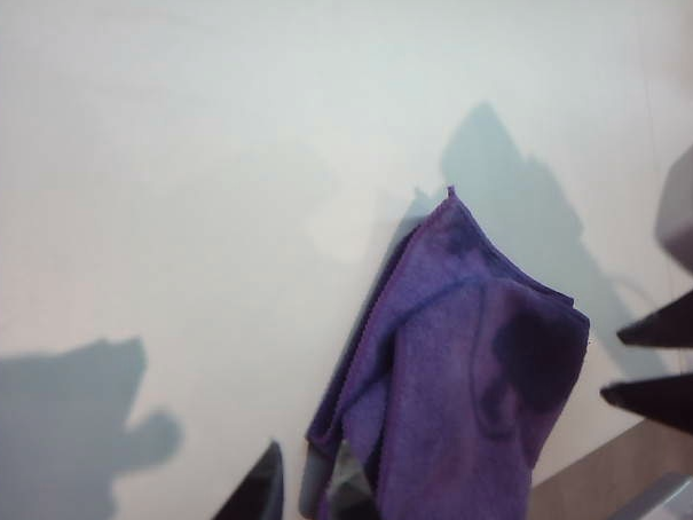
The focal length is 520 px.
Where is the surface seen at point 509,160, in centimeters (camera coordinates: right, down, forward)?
(10.8, -6.6, 34.3)

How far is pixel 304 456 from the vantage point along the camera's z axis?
23.7cm

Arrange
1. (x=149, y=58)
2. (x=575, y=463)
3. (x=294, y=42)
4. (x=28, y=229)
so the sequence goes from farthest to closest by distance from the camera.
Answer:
1. (x=575, y=463)
2. (x=294, y=42)
3. (x=149, y=58)
4. (x=28, y=229)

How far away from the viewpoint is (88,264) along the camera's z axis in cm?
19.1

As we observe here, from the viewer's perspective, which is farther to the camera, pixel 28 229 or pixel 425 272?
pixel 425 272

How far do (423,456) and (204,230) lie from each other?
0.455ft

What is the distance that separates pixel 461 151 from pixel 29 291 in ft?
0.773

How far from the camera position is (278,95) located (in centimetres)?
24.2

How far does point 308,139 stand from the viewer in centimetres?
25.0

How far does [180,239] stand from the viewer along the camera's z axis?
210mm

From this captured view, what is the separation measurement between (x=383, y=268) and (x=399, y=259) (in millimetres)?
12

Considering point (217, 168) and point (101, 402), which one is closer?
point (101, 402)

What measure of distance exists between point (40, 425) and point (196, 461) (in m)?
0.058

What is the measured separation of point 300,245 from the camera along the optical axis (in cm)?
24.3

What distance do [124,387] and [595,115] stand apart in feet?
1.289

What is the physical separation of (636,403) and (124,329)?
0.237 metres

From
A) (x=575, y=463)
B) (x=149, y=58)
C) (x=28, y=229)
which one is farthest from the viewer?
(x=575, y=463)

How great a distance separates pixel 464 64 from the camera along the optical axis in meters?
0.322

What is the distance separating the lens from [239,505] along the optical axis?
0.080m

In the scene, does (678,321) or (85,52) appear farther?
(678,321)

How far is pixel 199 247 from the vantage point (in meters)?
0.215

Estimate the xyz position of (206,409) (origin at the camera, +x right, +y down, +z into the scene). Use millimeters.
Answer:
(-56, 60, 212)

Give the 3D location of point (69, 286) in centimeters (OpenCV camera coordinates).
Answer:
(-9.7, 0.9, 18.7)
